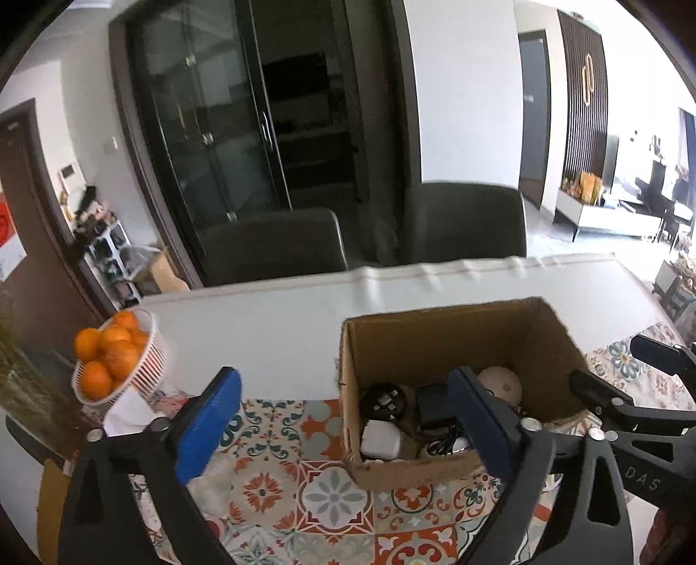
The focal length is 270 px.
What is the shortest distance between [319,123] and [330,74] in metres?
0.63

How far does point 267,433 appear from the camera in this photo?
12.88 inches

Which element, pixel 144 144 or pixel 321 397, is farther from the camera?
pixel 144 144

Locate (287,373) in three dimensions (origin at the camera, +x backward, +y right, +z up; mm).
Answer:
(-404, -90, -123)

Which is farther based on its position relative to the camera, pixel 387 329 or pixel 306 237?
pixel 306 237

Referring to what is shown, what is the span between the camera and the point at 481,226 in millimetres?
670

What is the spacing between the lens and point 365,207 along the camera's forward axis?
1.58m

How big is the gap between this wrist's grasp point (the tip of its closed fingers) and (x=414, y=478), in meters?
0.16

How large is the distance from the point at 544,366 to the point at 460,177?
1.24 metres

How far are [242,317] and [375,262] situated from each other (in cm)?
140.7

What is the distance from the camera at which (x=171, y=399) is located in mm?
313

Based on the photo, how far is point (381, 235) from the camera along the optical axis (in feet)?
5.53

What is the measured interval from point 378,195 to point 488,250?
97.2cm

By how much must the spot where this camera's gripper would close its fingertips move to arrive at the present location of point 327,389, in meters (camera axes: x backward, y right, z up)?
(-0.243, -0.026, -0.102)

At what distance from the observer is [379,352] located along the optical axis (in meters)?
0.30

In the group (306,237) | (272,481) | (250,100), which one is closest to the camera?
(272,481)

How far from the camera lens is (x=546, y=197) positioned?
2.11m

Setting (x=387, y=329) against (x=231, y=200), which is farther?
(x=231, y=200)

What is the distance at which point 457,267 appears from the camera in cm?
54.5

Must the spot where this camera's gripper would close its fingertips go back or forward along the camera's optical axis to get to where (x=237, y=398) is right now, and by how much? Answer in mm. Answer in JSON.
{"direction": "back", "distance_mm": 32}

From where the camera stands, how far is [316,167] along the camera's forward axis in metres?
2.89

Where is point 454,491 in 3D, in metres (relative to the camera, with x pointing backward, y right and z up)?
(-0.234, 0.130, -0.232)

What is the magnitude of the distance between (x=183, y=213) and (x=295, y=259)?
4.165 ft

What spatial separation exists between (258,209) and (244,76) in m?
0.79

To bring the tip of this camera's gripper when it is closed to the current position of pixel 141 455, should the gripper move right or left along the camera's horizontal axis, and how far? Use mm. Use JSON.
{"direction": "left", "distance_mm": 57}

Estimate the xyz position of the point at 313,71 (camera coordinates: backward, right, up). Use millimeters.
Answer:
(-2163, -349, 2480)

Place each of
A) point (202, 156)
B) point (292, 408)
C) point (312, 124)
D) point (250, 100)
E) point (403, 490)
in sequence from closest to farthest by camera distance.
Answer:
point (403, 490)
point (292, 408)
point (250, 100)
point (202, 156)
point (312, 124)
